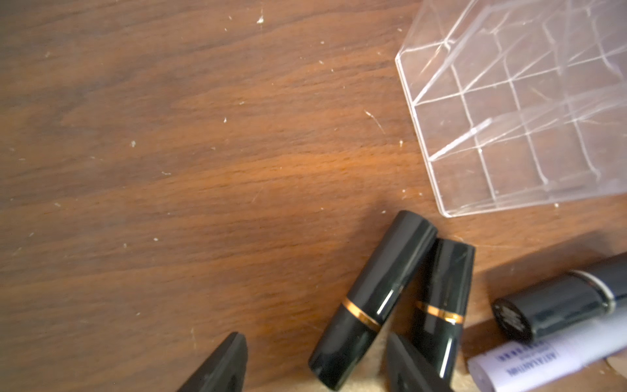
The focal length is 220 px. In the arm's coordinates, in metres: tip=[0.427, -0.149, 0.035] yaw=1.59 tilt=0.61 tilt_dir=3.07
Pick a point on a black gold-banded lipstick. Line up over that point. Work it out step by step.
Black gold-banded lipstick: at (362, 313)
Where the gripper would land: (312, 325)
Error right in the picture: about 0.021 m
Error up in the picture: about 0.010 m
Picture right, in the arm's axes = (cos(yaw), sin(yaw)) = (cos(1.59), sin(1.59)) = (-0.019, 1.000)
Picture up, in the arm's axes = (-sin(yaw), cos(yaw)) = (-1.000, -0.019)
Move = error right * picture right + error up * picture up = 0.021 * (-0.019, 1.000) + 0.010 * (-1.000, -0.019) = (-0.010, 0.021) m
Goal = tip + move = (0.427, -0.149) + (-0.010, 0.021) = (0.417, -0.128) m
Length of the move = sqrt((-0.010)^2 + 0.021^2) = 0.023 m
Already lined up (within 0.02 m)? 0.023 >= 0.02, so no
